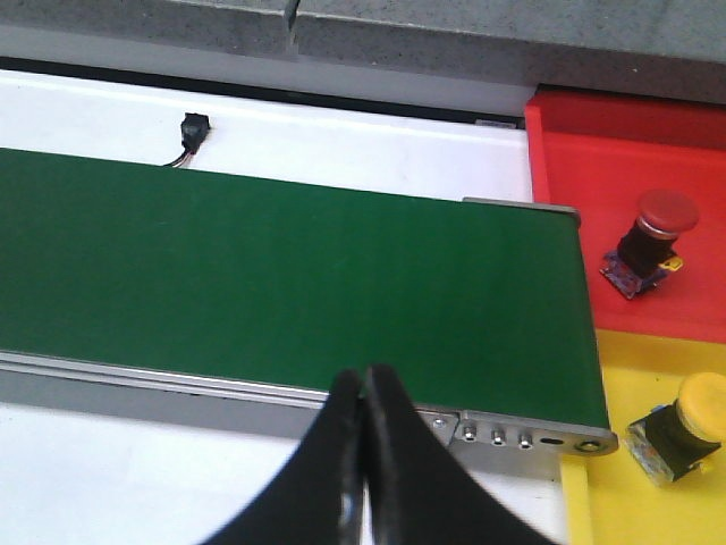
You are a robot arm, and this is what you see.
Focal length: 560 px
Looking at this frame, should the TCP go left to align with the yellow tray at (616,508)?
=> nope
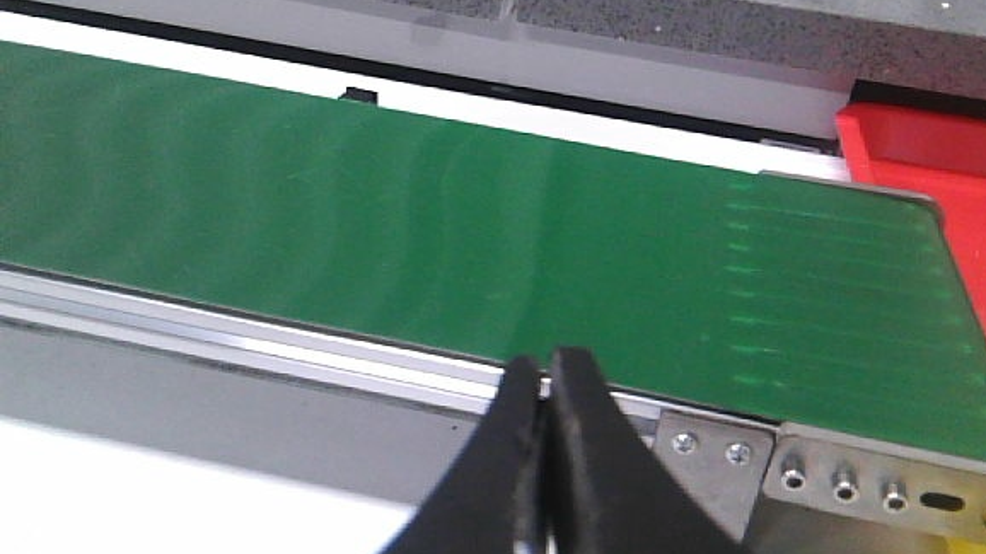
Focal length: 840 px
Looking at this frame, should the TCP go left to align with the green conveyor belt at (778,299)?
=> nope
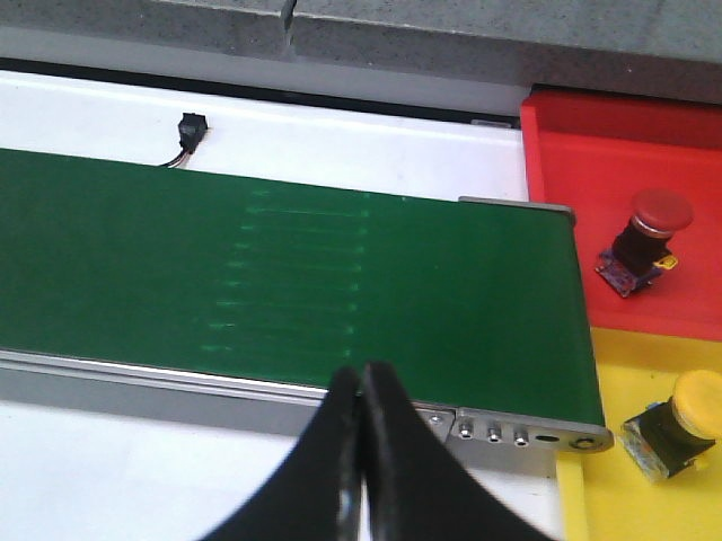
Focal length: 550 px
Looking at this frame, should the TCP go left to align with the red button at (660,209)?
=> nope
